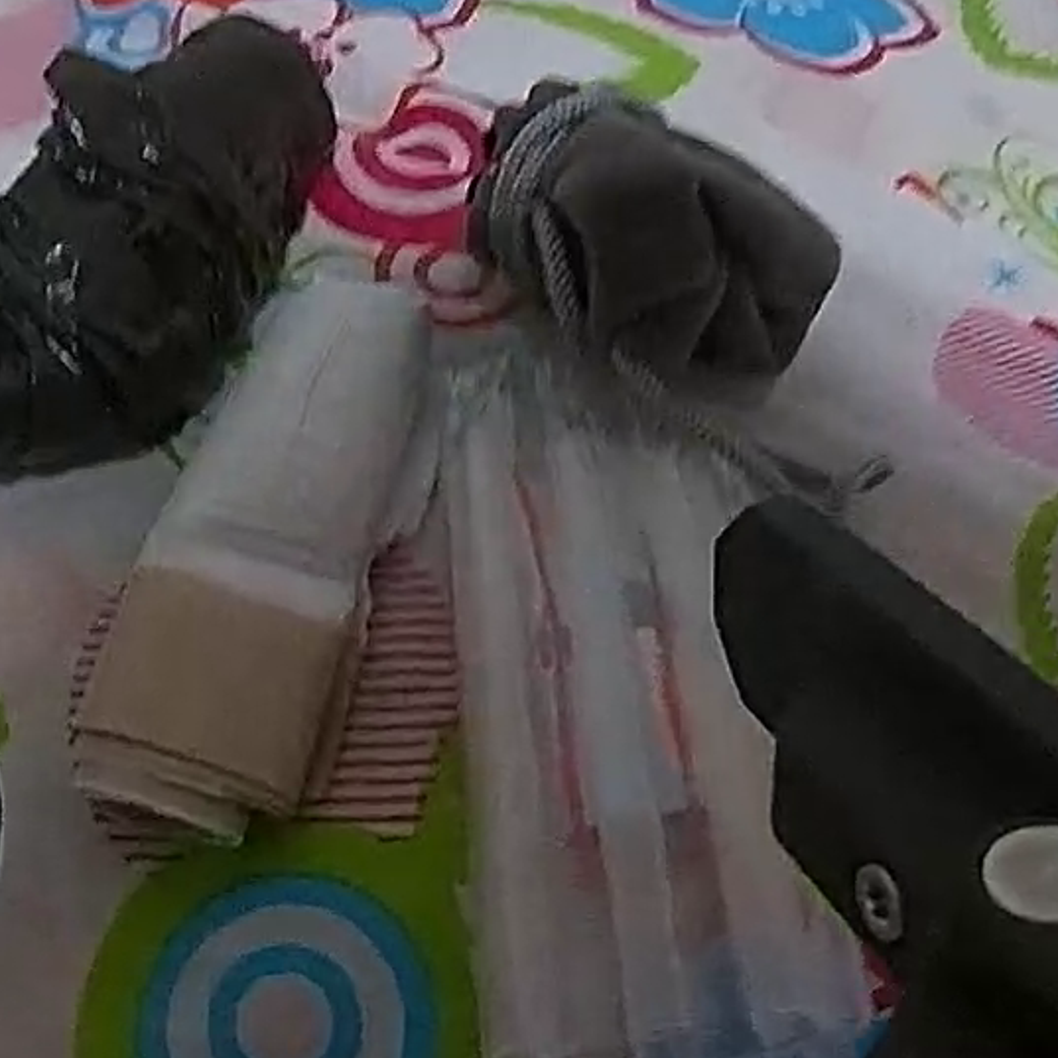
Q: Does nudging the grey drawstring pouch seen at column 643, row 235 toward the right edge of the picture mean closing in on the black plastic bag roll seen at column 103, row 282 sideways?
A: no
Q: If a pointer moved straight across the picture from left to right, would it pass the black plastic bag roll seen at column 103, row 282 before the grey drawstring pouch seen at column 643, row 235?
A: yes
